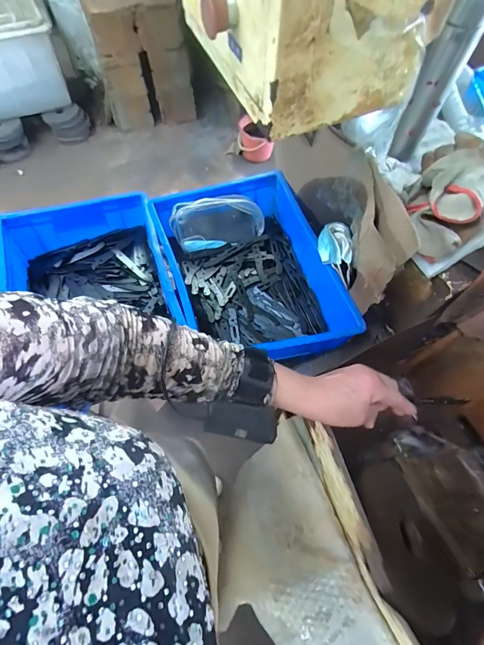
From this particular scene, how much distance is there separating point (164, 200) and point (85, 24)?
5.448ft

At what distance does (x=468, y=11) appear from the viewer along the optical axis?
40.9 cm

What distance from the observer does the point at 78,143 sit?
1.94 metres

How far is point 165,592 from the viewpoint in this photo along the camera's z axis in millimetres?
175

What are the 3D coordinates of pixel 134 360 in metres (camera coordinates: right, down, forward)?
(-0.096, 0.034, 0.300)

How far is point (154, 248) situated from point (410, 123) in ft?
1.59

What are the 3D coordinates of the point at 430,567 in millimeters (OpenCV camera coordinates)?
(291, 378, 521)

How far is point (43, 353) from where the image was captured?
21.8 cm

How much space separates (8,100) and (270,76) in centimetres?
191.0

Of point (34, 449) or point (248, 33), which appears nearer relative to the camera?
point (34, 449)

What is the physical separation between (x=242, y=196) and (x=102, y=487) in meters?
0.69

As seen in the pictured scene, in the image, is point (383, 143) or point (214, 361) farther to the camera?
point (383, 143)

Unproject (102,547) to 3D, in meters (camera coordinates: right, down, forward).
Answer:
(-0.069, 0.111, 0.167)

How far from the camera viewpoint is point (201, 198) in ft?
2.39

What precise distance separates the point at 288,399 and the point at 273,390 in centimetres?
3.0

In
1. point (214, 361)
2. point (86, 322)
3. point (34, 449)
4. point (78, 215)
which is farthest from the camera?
point (78, 215)

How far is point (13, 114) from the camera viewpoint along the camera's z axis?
1676 mm

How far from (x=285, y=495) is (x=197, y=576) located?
371 mm

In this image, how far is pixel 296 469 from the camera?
52.2 cm

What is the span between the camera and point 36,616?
140 mm

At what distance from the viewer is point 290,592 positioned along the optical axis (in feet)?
1.53

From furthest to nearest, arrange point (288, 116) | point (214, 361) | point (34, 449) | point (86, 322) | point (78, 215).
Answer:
point (78, 215), point (288, 116), point (214, 361), point (86, 322), point (34, 449)

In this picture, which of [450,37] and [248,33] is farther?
[450,37]
